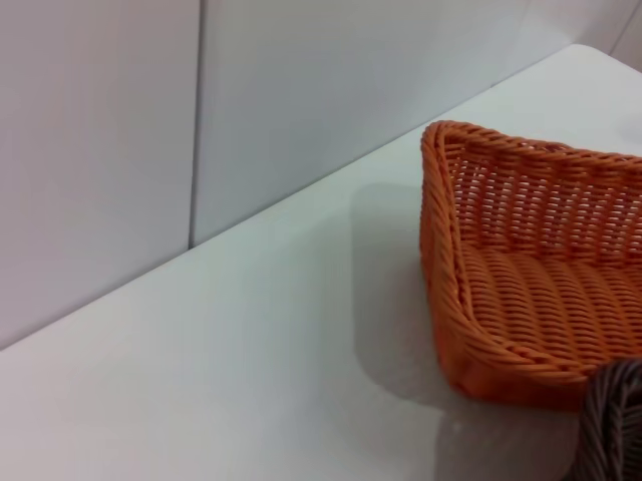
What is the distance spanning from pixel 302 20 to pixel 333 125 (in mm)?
122

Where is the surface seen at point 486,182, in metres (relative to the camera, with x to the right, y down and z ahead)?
(0.134, -0.047, 0.480)

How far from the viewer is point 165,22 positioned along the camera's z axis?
0.30 m

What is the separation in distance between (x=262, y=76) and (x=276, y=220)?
5.27 inches

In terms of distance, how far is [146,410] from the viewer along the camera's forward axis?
1.179ft

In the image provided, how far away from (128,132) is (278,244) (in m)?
0.17

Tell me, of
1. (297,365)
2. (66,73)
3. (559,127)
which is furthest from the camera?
(559,127)

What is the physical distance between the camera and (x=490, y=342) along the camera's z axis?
0.33m

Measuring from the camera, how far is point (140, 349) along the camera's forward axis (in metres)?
0.39

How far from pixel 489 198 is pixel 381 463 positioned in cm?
23.0

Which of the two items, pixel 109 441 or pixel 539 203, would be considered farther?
pixel 539 203

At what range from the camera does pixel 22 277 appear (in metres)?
0.34

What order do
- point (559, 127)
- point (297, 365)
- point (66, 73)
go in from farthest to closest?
point (559, 127)
point (297, 365)
point (66, 73)

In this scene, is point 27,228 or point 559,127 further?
point 559,127

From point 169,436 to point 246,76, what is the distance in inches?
8.53

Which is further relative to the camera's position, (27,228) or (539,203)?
(539,203)

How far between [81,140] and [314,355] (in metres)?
0.20

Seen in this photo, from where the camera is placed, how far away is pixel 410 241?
19.70 inches

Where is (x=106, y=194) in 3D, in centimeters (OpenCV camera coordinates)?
(-11.7, -2.7, 34.7)

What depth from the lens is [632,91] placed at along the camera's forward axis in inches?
30.13

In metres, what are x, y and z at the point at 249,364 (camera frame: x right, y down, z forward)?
(-0.042, 0.078, 0.392)

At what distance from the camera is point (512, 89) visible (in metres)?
0.72

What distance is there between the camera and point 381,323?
0.43m
